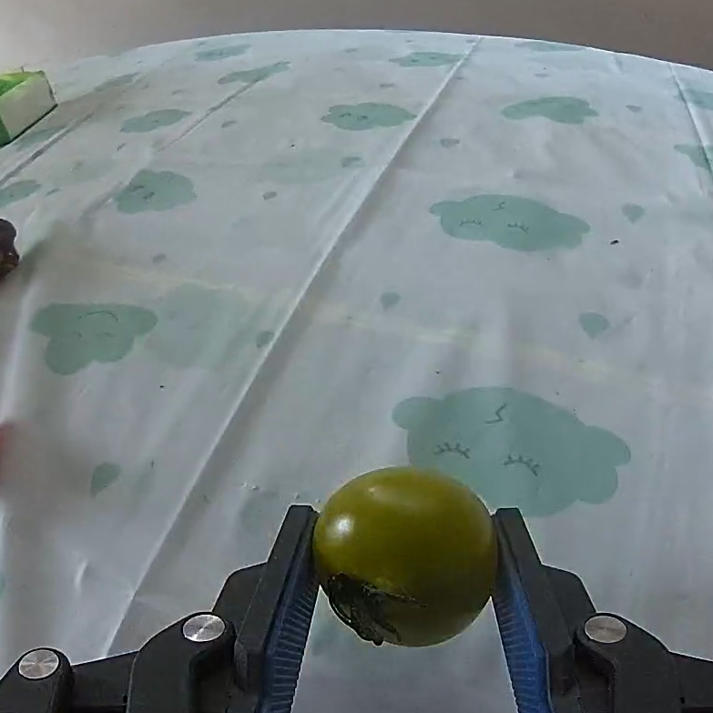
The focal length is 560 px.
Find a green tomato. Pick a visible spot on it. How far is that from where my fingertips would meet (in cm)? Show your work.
Where the fingertips would meet: pixel (405, 531), depth ≈ 12.9 cm
Green tomato: pixel (404, 557), depth ≈ 9.7 cm
Forward = object depth - fingertip depth = 9.7 - 12.9 = -3.2 cm
Right of the fingertips ≈ 0.0 cm
Down from the fingertips ≈ -0.4 cm
Total distance = √(forward² + right² + down²) = √((-3.2)² + 0.0² + (-0.4)²) = 3.2 cm
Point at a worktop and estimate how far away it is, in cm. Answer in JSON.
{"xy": [582, 325], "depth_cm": 20.1}
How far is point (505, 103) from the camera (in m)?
0.346
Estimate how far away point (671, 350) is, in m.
0.190
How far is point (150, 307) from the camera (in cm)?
22.8
